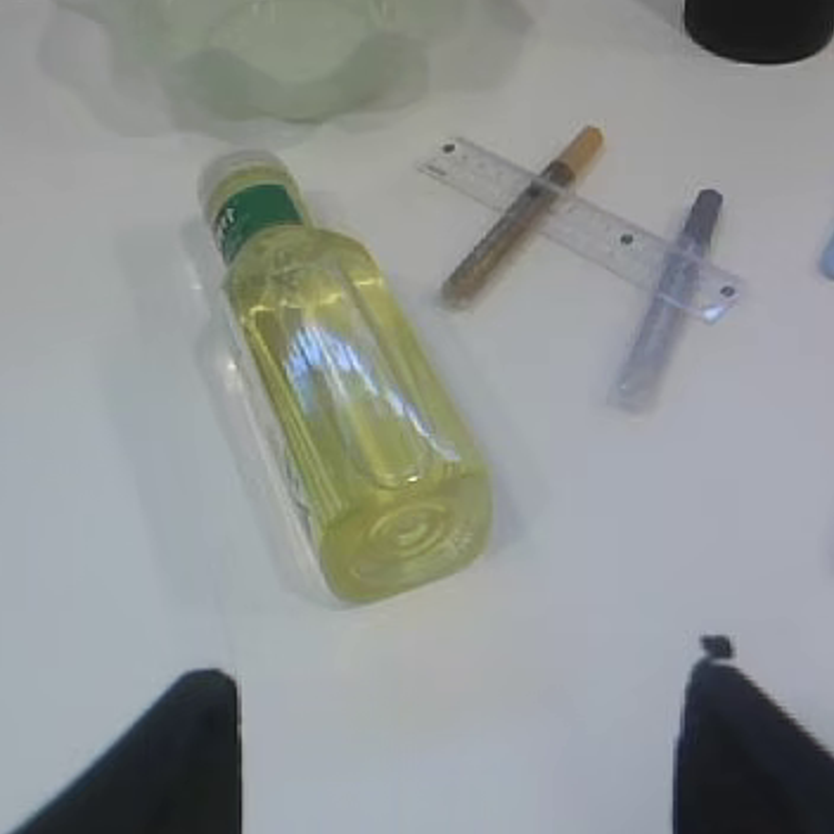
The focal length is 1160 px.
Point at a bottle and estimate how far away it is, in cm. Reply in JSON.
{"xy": [385, 472], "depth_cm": 36.9}
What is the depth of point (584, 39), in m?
0.619
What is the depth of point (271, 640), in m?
0.396
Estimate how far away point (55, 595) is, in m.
0.410
